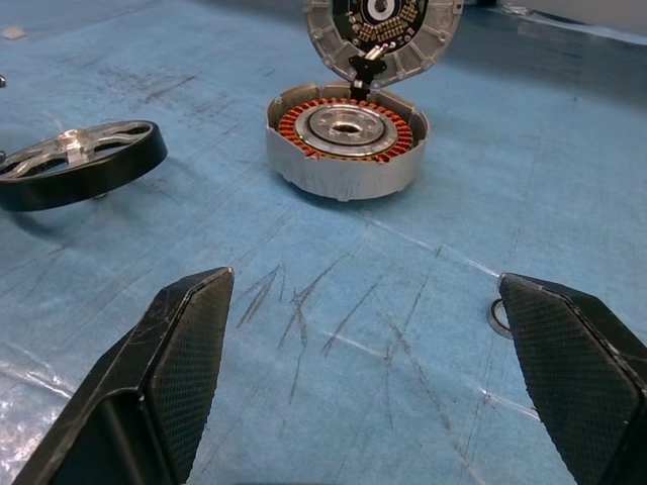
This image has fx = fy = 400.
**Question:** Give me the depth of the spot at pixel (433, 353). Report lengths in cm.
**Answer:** ~16.9 centimeters.

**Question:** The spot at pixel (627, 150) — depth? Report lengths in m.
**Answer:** ~0.307 meters.

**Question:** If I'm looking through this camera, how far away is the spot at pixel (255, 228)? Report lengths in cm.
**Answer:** ~21.3 centimeters.

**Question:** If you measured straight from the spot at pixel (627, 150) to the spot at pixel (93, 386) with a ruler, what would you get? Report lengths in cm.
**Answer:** ~38.2 centimeters.

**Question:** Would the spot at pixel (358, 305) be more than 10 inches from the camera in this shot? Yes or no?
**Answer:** No.

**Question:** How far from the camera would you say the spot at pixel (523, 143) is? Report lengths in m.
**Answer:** ~0.302 meters.

